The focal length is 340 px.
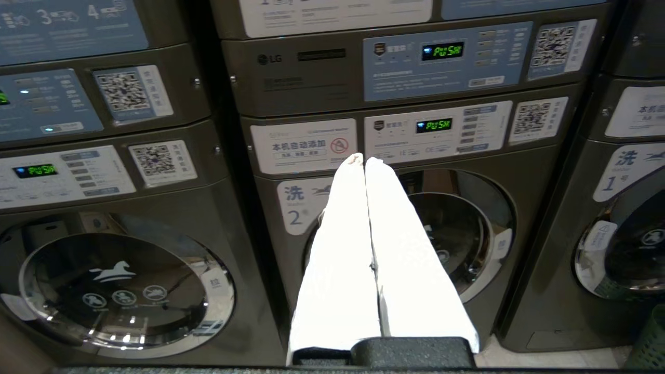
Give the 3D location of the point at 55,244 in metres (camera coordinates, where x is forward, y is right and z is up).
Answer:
(0.750, -0.615, -0.119)

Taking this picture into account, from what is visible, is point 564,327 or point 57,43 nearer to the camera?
point 57,43

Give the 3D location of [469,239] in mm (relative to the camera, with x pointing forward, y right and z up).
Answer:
(867, 344, -122)

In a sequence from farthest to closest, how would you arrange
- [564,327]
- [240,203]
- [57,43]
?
[564,327] > [240,203] > [57,43]

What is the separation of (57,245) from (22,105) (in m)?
0.35

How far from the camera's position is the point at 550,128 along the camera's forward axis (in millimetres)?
693

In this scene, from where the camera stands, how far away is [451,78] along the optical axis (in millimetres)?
590

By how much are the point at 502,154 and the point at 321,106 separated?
0.40 metres

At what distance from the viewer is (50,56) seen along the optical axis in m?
0.51

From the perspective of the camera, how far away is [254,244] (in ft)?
2.74

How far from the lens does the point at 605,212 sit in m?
0.82

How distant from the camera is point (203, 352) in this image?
103.9cm

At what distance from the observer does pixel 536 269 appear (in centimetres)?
97.9

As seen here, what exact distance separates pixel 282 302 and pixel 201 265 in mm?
296

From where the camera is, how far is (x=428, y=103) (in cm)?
61.4

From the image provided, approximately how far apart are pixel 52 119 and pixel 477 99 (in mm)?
732

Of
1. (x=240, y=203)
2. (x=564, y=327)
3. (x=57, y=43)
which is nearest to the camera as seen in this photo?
(x=57, y=43)

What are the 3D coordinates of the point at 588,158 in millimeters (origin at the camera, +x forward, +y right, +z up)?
(746, 559, 71)

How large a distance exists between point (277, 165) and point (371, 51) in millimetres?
273

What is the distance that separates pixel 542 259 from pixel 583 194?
0.792ft

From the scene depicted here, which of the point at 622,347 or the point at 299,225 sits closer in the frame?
the point at 299,225

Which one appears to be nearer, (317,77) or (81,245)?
(317,77)

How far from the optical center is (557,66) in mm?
609
